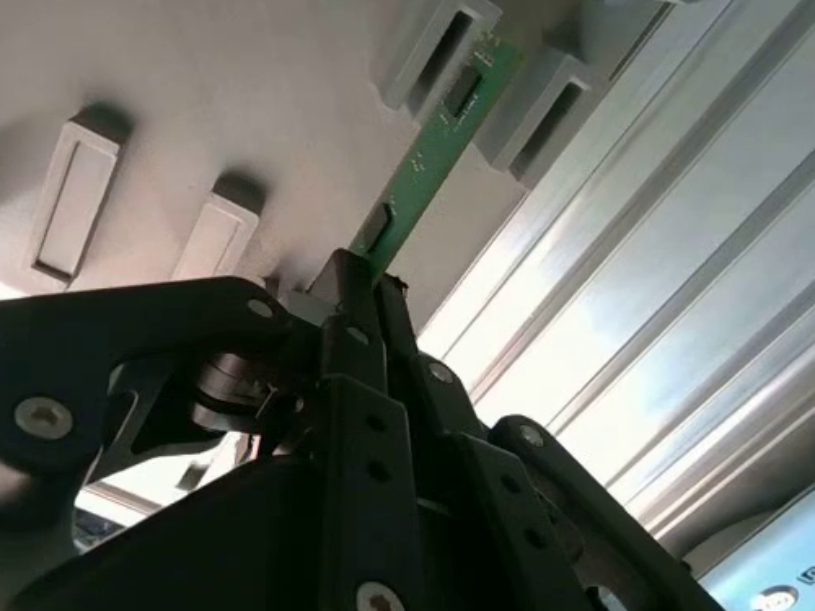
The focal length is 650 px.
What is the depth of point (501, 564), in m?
0.08
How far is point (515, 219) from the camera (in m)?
0.22
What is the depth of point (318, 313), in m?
0.14
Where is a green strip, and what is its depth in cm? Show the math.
Pixel: (445, 134)
Opposite edges: (369, 259), (503, 43)
Size in the image = sqrt((503 - 369)**2 + (259 - 43)**2) = 254 px
Real size ~ 5.9 cm
Distance from the camera = focal length * real size / size in the image = 650 * 5.9 / 254 = 15.1 cm
